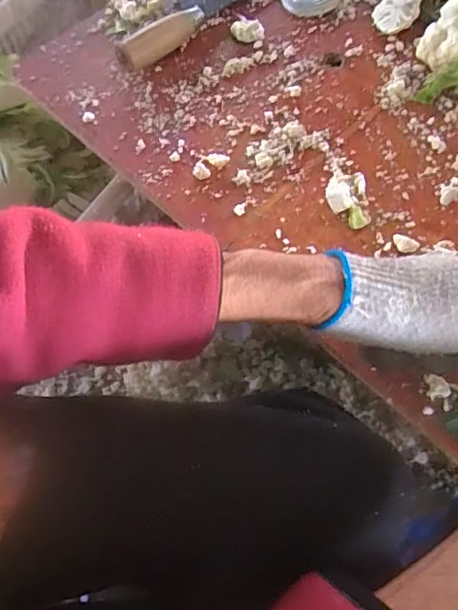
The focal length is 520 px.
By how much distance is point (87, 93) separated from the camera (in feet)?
1.61

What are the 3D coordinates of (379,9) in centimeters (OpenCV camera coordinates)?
(14.6, -28.9, 51.9)

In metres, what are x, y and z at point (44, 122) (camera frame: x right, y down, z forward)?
(-0.258, -0.254, 0.711)

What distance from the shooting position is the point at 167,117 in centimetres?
47.5

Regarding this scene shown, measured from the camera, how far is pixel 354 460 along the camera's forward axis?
0.33 meters

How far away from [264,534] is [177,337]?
13.0 centimetres

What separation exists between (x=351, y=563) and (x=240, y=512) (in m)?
0.07

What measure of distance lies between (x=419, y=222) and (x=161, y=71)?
0.28 meters

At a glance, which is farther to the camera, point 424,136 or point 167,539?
point 424,136

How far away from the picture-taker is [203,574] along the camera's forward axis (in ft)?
1.01

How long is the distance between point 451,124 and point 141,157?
0.28 metres

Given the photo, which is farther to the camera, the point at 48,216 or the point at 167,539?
the point at 167,539

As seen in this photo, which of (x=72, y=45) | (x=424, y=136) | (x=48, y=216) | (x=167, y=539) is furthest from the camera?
(x=72, y=45)

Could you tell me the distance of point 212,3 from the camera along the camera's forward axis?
539mm

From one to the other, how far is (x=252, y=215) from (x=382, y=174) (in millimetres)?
117

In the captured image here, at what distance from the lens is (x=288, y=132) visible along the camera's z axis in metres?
0.46

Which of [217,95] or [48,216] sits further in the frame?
[217,95]

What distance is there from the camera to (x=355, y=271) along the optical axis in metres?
0.30

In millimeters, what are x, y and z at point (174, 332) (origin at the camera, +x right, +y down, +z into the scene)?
(-32, 16, 301)

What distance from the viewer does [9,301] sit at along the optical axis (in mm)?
259

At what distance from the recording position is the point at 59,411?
33.5cm

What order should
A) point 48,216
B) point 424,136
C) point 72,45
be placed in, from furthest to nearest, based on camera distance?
point 72,45
point 424,136
point 48,216
